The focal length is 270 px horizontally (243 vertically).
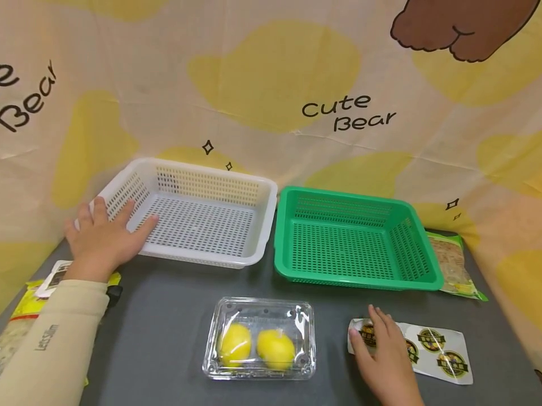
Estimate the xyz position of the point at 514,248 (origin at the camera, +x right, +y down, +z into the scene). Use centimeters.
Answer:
(63.0, 13.1, 63.1)

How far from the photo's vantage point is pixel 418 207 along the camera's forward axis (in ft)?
2.286

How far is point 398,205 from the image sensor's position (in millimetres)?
670

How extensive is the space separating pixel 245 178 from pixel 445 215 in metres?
0.561

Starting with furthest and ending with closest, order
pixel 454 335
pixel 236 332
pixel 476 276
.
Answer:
pixel 476 276, pixel 454 335, pixel 236 332

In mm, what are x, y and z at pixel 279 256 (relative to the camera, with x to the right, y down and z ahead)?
(18, 115, 513)

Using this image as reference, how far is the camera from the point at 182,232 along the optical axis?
25.83 inches

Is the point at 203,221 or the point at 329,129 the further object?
the point at 203,221

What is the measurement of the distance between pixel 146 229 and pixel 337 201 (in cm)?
43.8

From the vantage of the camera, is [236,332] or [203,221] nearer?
[236,332]

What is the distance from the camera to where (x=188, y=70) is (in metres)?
0.502

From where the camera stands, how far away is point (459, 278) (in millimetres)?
601

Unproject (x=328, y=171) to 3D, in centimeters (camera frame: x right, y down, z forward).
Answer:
(13.8, -8.6, 63.3)

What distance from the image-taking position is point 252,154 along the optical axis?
2.085ft

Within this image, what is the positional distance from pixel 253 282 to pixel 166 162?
0.386 m

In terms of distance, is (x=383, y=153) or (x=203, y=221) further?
(x=203, y=221)

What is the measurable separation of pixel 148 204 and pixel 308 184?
1.325ft

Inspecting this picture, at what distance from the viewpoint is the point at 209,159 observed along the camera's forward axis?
2.200 feet

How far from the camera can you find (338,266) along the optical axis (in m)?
0.631

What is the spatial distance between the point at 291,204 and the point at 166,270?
1.085 ft

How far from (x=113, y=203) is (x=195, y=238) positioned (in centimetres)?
18.6

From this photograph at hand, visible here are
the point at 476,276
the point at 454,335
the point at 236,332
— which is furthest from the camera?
the point at 476,276

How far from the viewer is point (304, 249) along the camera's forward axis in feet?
2.159
